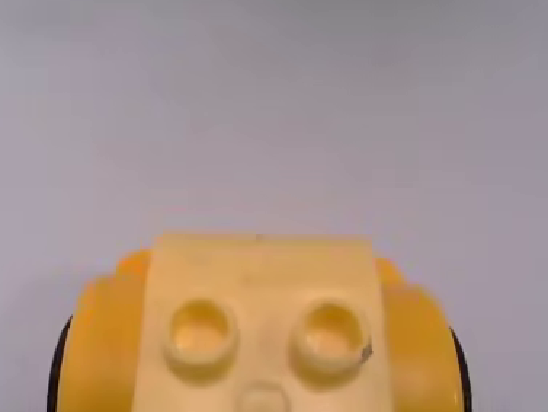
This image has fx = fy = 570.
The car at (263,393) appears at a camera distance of 66 mm.
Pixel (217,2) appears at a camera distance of 169 mm.
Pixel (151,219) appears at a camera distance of 126 mm.
